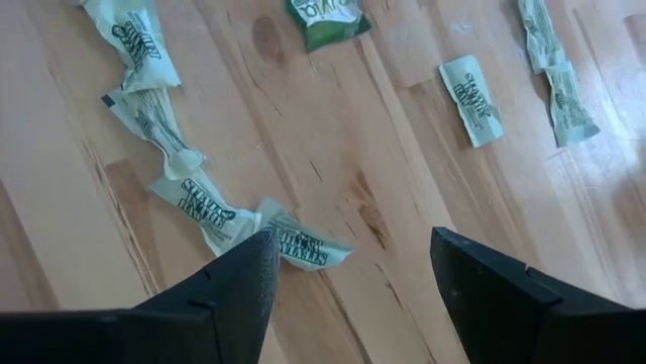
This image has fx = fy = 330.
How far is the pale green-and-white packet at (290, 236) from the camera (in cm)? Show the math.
True size ~ 5.0 cm
Edges: (261, 218), (336, 265)
Size in the image = sqrt((336 - 261)**2 + (265 - 218)**2) = 89 px
Distance from the camera = focal length * true size / size in the image = 330 * 5.0 / 89 = 18.5 cm
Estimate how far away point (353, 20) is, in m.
0.21
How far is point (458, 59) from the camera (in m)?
0.23
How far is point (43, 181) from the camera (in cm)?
16.4
